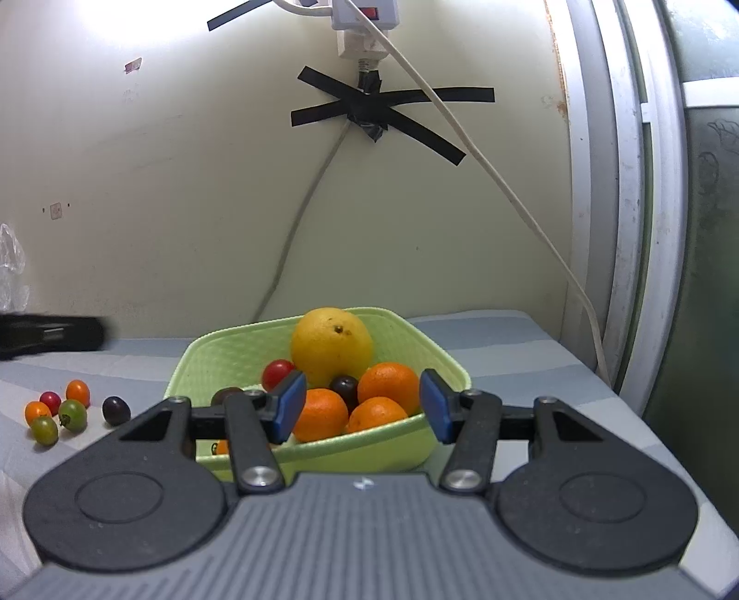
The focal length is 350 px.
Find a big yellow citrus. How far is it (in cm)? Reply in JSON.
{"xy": [331, 347], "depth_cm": 24.8}
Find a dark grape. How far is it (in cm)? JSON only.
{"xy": [344, 387], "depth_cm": 23.5}
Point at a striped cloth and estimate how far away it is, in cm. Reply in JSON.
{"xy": [485, 333], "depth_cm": 36.7}
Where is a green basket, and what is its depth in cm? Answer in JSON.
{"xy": [418, 339], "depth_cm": 24.4}
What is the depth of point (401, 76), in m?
0.336
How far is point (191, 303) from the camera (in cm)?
43.1
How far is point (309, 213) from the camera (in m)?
0.393
